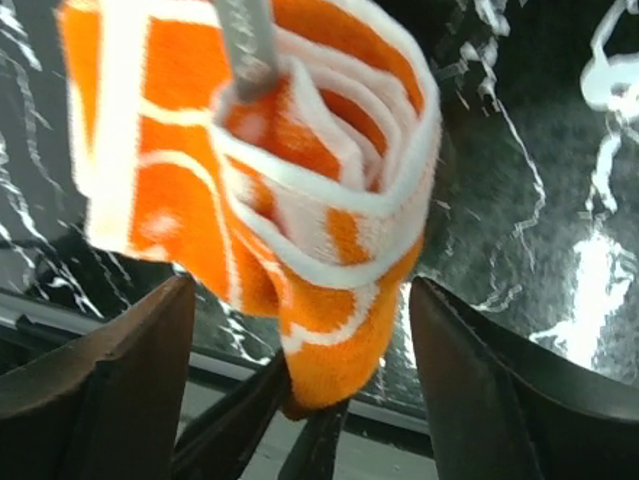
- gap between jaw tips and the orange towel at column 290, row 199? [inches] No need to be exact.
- 1 inch in a straight line.
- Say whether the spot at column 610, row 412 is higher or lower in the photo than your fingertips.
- The spot at column 610, row 412 is lower in the photo.
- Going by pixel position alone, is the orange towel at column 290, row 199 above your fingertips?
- Yes.
